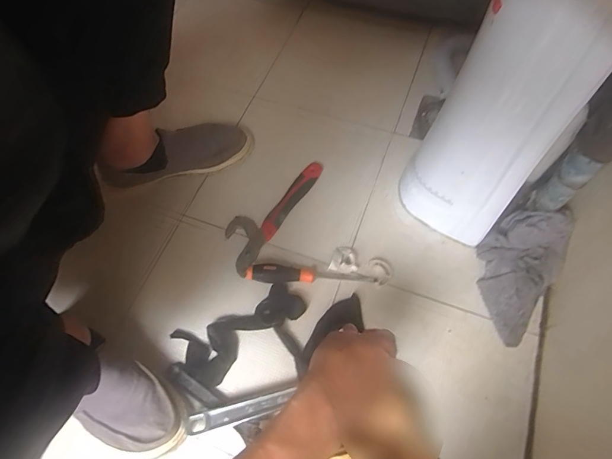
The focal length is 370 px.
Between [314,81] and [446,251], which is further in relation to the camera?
[314,81]

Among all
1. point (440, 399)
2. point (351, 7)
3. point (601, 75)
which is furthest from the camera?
point (351, 7)

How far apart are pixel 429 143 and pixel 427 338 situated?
0.284 metres

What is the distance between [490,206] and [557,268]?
0.142 m

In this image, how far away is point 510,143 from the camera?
0.450 meters

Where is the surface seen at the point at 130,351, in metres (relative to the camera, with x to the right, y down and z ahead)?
(-0.255, 0.178, 0.545)

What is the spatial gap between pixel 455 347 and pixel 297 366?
23.0 centimetres

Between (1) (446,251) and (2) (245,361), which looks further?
(1) (446,251)

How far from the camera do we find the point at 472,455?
478 millimetres

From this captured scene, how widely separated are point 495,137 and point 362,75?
424mm

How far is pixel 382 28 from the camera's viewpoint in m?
0.836

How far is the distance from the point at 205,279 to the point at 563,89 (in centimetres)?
54.1

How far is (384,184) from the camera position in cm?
67.1

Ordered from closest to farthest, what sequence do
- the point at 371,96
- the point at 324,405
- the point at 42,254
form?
the point at 324,405
the point at 42,254
the point at 371,96

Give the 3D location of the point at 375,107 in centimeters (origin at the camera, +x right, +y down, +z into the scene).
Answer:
(14.0, -24.8, 75.6)

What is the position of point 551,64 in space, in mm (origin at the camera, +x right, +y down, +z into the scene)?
(236, -158, 360)

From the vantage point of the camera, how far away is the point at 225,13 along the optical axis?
0.906 metres

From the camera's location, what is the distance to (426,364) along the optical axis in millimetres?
537

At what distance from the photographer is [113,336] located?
21.67 inches

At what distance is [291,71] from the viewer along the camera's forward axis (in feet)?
2.687

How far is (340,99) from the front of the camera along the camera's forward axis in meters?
0.781

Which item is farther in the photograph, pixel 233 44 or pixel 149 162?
pixel 233 44

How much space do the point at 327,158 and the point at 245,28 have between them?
433 millimetres
